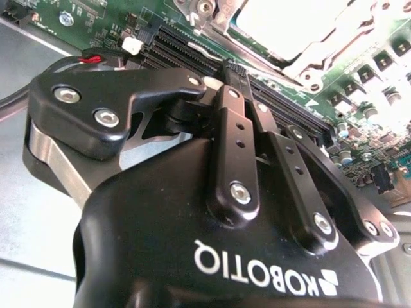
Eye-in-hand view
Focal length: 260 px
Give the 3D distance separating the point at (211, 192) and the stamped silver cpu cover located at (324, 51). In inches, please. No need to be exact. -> ~4 in
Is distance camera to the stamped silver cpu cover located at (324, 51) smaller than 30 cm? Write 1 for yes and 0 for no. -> 1
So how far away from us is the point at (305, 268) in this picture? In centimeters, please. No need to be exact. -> ~6 cm
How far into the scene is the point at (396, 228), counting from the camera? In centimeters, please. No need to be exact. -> ~18 cm
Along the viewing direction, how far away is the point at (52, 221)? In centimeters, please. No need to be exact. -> ~11 cm
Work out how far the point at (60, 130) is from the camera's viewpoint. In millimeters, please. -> ~66 mm
